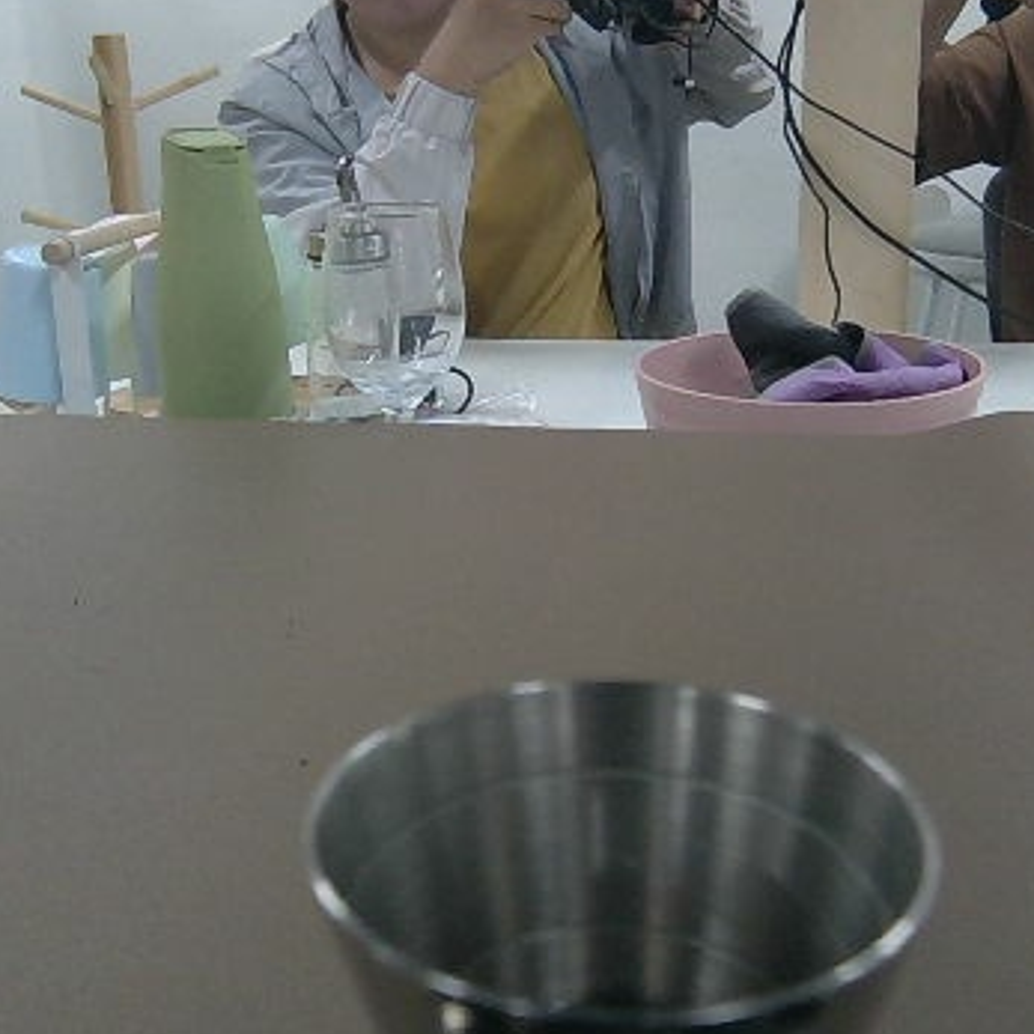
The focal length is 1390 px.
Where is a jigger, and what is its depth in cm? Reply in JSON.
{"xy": [624, 910], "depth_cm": 12.7}
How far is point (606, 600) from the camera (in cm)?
44.7
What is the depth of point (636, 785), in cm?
12.4
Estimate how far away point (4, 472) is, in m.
0.604
